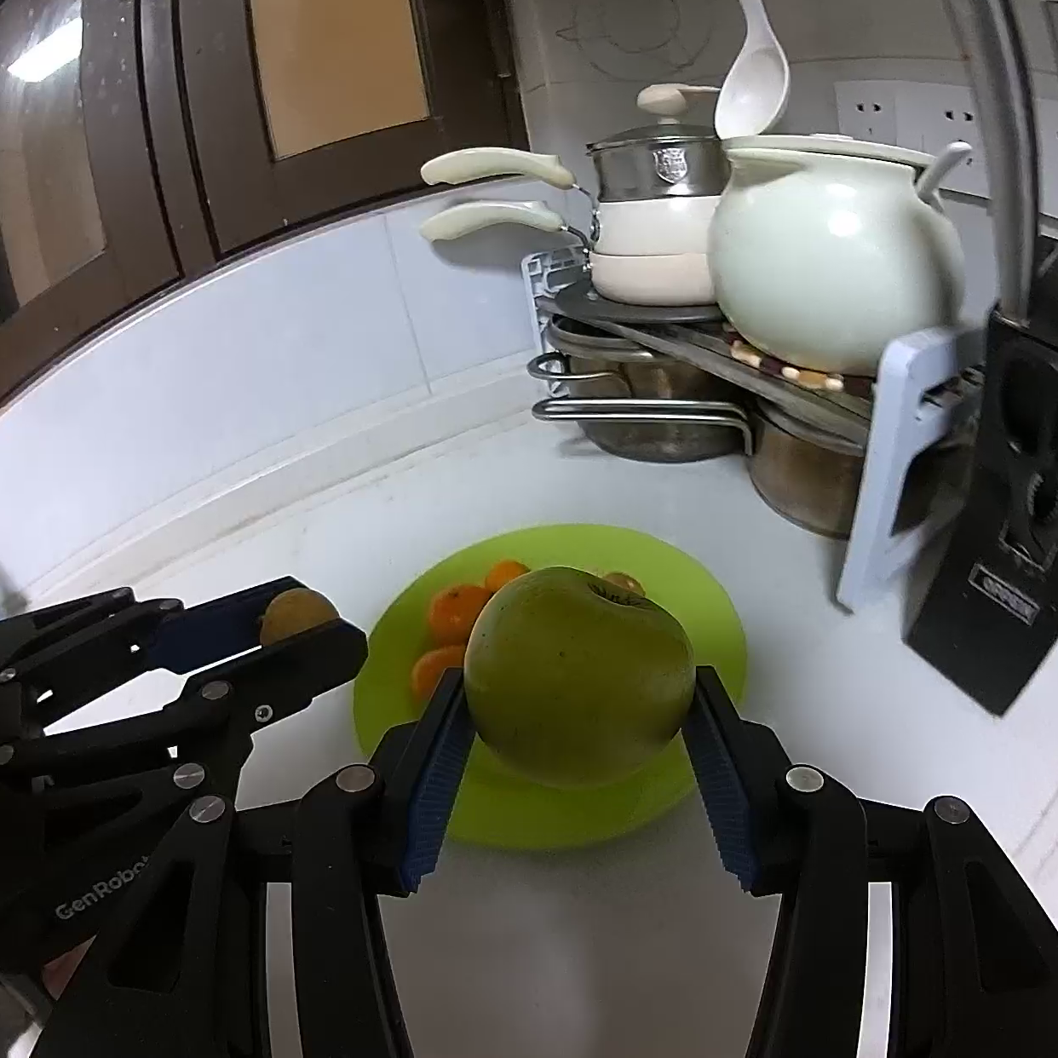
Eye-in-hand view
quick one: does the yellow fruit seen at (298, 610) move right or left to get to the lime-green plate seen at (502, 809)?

Right

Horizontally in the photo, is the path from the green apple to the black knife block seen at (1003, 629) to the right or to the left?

Right

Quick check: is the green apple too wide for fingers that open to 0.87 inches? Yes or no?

Yes

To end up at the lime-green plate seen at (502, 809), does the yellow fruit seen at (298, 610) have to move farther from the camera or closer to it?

Farther

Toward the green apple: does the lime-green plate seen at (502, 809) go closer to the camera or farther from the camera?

Closer

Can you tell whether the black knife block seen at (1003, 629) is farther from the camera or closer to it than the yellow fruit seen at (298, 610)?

Farther

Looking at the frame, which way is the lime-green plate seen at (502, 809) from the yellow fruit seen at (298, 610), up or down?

Down

